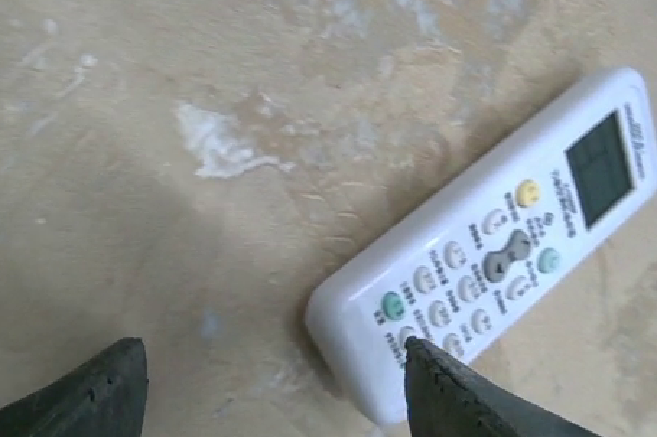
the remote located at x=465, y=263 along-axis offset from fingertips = 3 centimetres
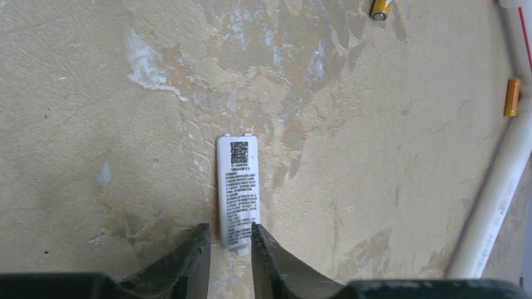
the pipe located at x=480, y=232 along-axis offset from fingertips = 11 centimetres
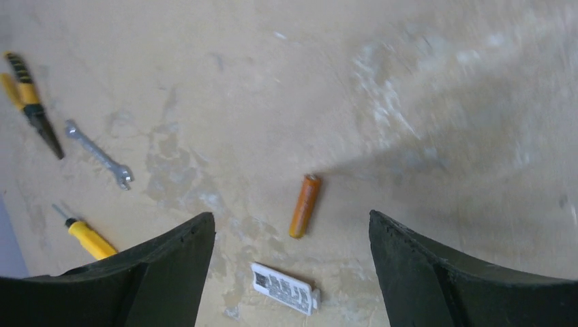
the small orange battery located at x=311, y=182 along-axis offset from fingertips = 4 centimetres
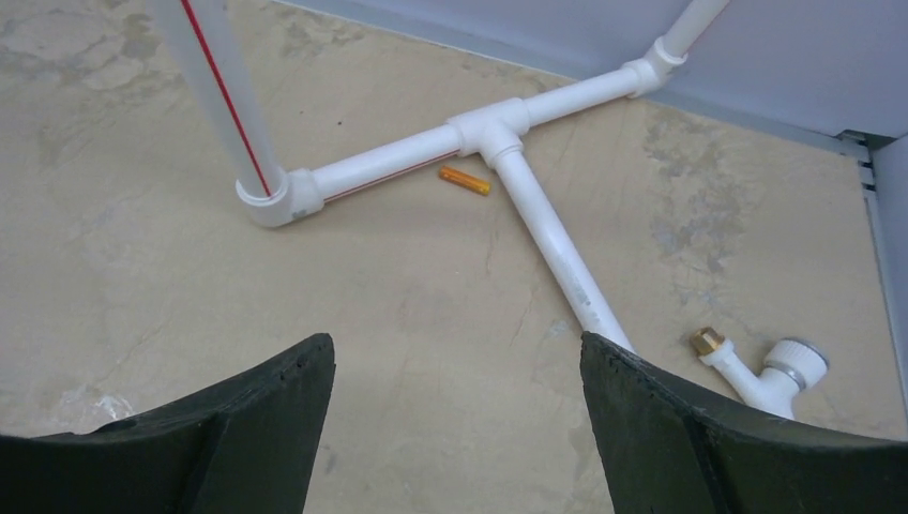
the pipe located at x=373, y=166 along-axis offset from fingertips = 21 centimetres
